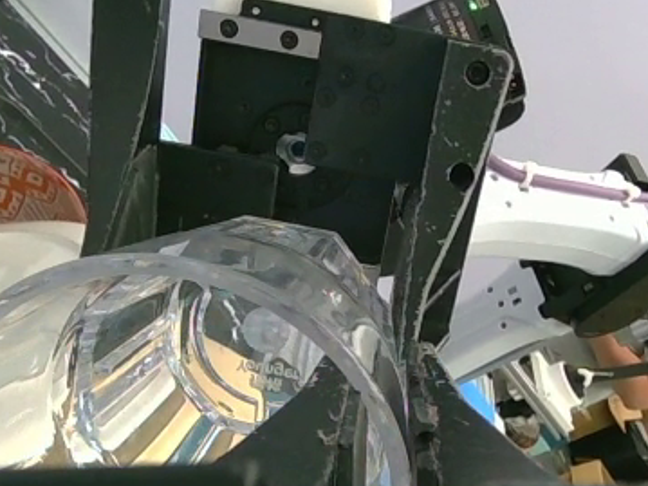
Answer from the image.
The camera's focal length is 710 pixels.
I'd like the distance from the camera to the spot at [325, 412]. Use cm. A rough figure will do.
10
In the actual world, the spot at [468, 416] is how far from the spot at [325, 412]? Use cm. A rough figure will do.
2
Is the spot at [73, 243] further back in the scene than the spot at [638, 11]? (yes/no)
No.
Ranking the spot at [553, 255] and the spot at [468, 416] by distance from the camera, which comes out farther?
spot at [553, 255]
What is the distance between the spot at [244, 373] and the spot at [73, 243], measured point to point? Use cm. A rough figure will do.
28
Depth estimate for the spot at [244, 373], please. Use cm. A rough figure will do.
20
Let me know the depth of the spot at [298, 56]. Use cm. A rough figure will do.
23
